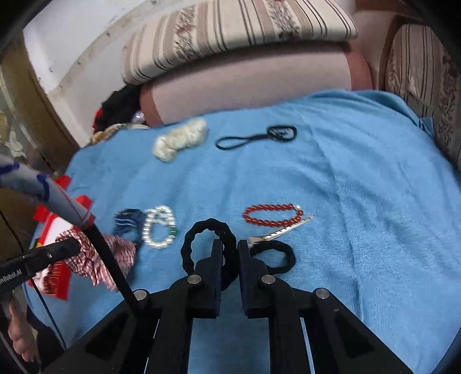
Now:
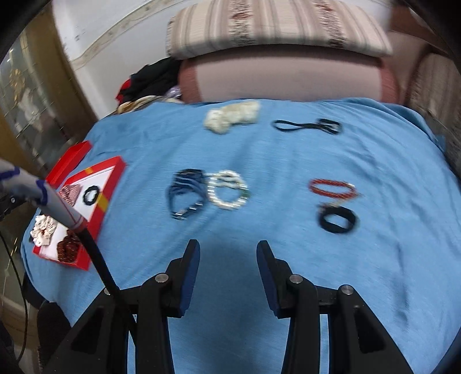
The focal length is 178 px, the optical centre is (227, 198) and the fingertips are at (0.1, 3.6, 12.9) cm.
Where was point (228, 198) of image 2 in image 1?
[159, 237]
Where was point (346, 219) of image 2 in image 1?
[285, 255]
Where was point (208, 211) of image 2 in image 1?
[141, 252]
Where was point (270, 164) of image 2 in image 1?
[202, 194]
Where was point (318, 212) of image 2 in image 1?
[249, 247]
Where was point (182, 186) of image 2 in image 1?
[123, 226]
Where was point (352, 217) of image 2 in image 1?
[292, 252]
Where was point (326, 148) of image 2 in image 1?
[272, 163]
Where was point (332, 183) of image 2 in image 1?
[273, 208]
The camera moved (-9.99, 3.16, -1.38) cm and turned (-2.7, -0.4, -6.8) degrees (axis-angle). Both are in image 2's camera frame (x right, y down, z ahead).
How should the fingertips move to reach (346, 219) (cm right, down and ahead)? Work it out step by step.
In image 1: (285, 255)
Lens distortion: too large to triangulate
Estimated depth ≈ 19.1 cm
Right of the camera ≈ 15.5 cm
Down from the camera ≈ 2.7 cm
From the fingertips = (right, down, depth) - fingertips = (15.5, 2.7, 19.1) - (0.1, 3.6, 12.9) = (15.4, -0.9, 6.2) cm
Would closing now pinch that exact spot? no
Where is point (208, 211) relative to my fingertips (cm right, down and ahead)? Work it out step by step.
In image 1: (141, 252)
Lens distortion: too large to triangulate
Estimated depth ≈ 24.1 cm
Right of the camera = (x - centre x) · depth / focal length = (208 - 227) · 24.1 / 178 = -2.6 cm
Down from the camera = (y - centre y) · depth / focal length = (211 - 198) · 24.1 / 178 = 1.8 cm
From the fingertips = (right, down, depth) - fingertips = (-2.6, 1.8, 24.1) - (0.1, 3.6, 12.9) = (-2.7, -1.8, 11.2) cm
Would closing now pinch that exact spot? no
